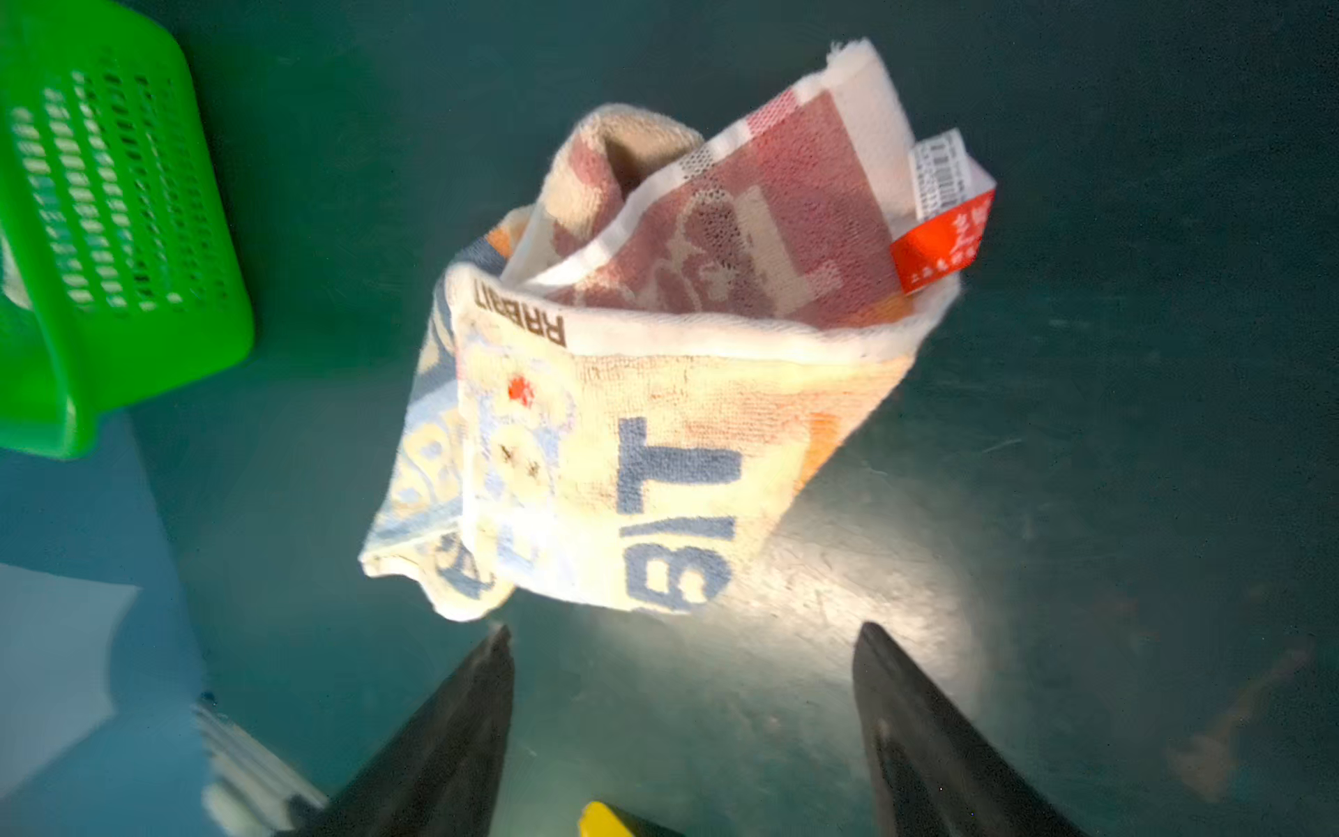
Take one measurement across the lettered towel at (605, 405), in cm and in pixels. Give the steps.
Physical size ~ 32.7 cm
Endpoints: (437, 610), (884, 69)
Apparent size = sqrt((884 - 437)**2 + (610 - 69)**2) = 702 px
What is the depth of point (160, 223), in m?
0.270
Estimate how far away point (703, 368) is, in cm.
12.7
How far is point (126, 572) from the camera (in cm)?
51.7
